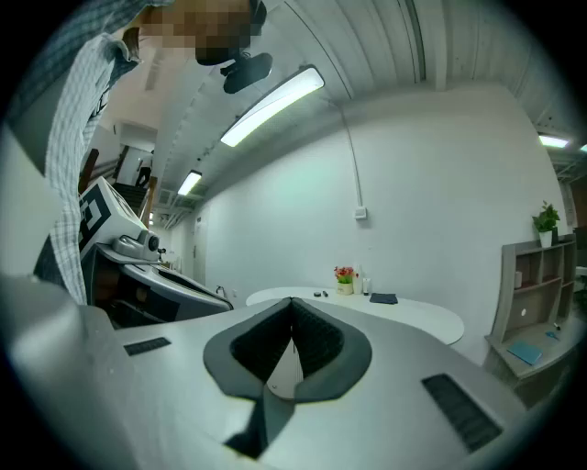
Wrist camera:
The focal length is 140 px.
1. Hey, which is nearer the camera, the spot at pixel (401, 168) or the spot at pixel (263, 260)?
The spot at pixel (401, 168)
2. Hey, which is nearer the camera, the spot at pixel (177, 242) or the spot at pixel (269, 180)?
The spot at pixel (269, 180)
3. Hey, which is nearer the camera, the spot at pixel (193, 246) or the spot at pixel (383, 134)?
The spot at pixel (383, 134)
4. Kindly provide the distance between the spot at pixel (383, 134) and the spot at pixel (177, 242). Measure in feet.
22.2 ft
